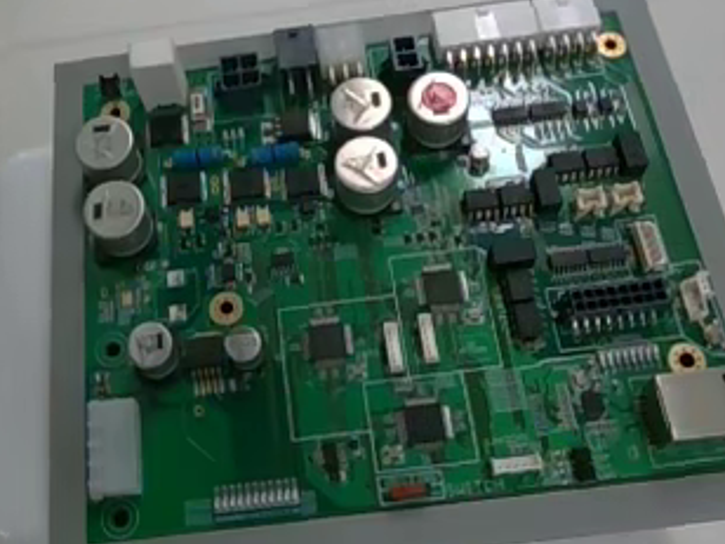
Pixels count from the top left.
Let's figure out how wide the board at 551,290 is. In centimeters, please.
16.9 centimeters

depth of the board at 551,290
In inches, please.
9.8 inches

